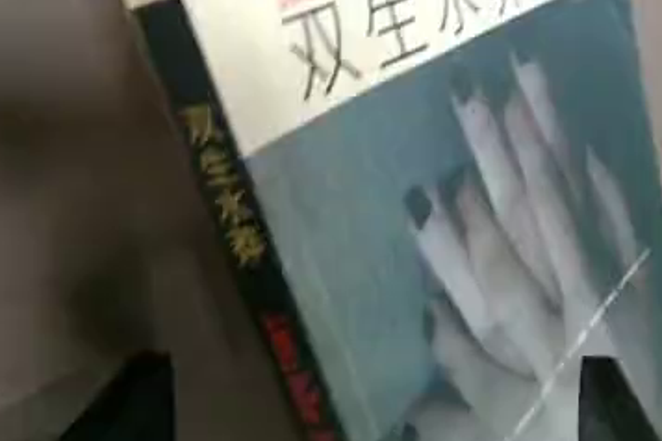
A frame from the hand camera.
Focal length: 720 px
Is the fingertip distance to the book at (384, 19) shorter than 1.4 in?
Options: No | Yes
No
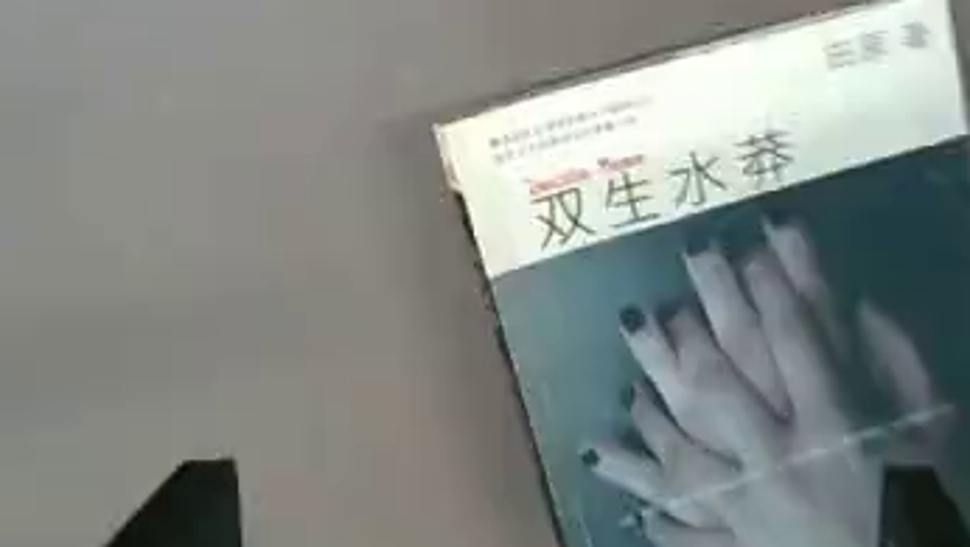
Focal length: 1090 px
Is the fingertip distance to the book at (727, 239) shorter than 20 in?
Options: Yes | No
Yes
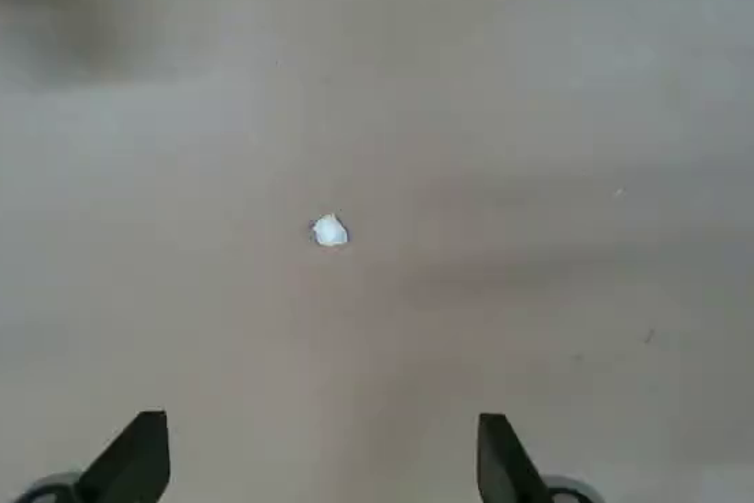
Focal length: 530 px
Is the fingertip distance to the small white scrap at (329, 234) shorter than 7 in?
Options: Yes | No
No
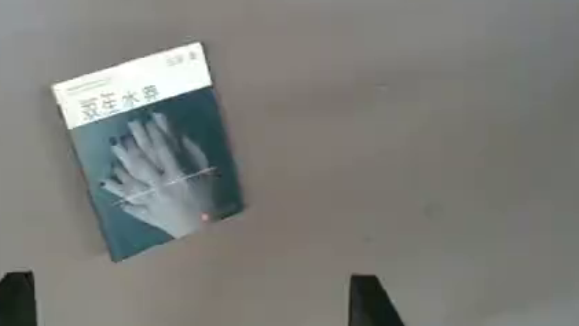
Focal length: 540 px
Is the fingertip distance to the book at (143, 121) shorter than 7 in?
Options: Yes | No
No
